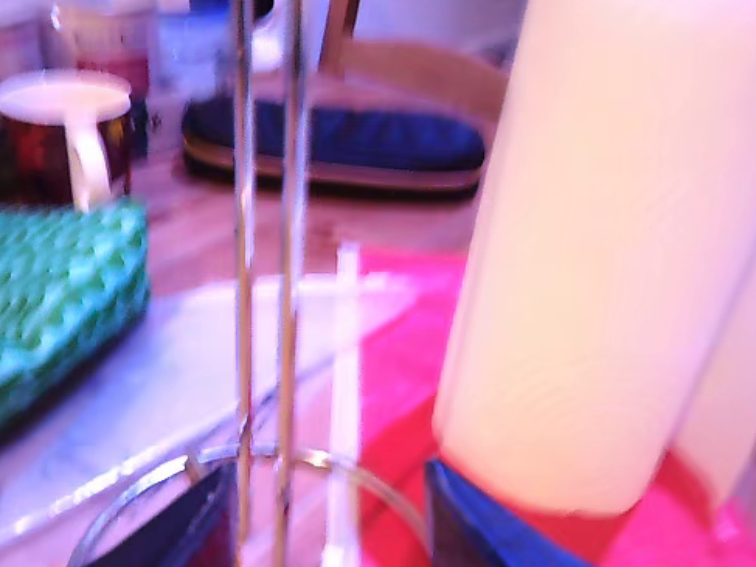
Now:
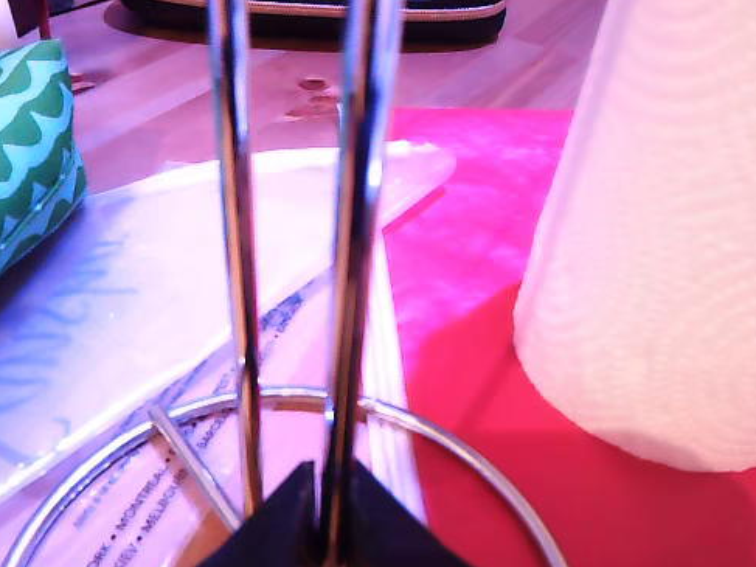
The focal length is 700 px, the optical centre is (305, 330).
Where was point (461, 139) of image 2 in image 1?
[427, 279]
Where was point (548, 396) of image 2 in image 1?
[459, 461]
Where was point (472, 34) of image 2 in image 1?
[449, 200]
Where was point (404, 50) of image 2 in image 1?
[396, 208]
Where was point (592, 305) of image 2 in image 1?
[480, 395]
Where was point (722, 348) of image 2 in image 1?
[555, 426]
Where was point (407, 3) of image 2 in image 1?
[399, 175]
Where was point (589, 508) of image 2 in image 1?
hidden
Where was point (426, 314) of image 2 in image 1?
[383, 403]
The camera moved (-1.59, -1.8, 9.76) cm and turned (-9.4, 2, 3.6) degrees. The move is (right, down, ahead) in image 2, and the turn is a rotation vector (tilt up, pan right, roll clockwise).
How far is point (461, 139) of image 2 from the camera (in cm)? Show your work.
In image 1: (427, 279)
Lens distortion: small
With the camera's turn undone = (427, 279) rotated by (9.4, -2, -3.6) degrees = (398, 155)
Disparity in x = 398 - 461 = -63 px
Pixels from centre = 398 - 305 = 93 px
Depth = (focal length · move right - pixels from centre · move ahead) / disparity = (700 · (-1.59) - 93 · 9.76) / (-63) = (-1113 - 907.68) / (-63) = -2020.68 / (-63) = 32.1 cm
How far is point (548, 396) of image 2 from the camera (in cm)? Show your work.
In image 1: (459, 461)
Lens distortion: small
With the camera's turn undone = (459, 461) rotated by (9.4, -2, -3.6) degrees = (435, 335)
Disparity in x = 435 - 548 = -113 px
Pixels from centre = 435 - 305 = 130 px
Depth = (focal length · move right - pixels from centre · move ahead) / disparity = (700 · (-1.59) - 130 · 9.76) / (-113) = (-1113 - 1268.8) / (-113) = -2381.8 / (-113) = 21.1 cm
